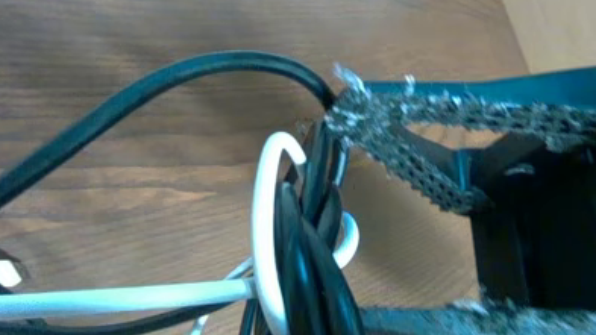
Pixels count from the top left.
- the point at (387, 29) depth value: 59 centimetres.
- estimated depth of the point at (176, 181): 36 centimetres.
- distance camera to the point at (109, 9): 38 centimetres.
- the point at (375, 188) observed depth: 49 centimetres.
